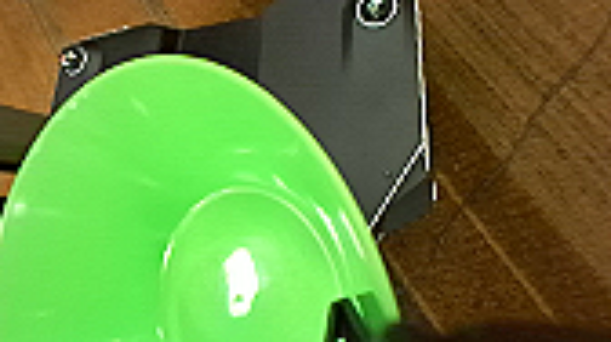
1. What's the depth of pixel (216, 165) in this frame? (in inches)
approximately 7.2 inches
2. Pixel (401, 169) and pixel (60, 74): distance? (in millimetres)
approximately 623 millimetres
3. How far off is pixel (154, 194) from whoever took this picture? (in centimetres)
approximately 19.1 centimetres
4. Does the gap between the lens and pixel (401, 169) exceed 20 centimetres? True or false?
true
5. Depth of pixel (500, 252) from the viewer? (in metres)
approximately 0.619 metres
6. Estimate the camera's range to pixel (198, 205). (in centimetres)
approximately 19.3 centimetres
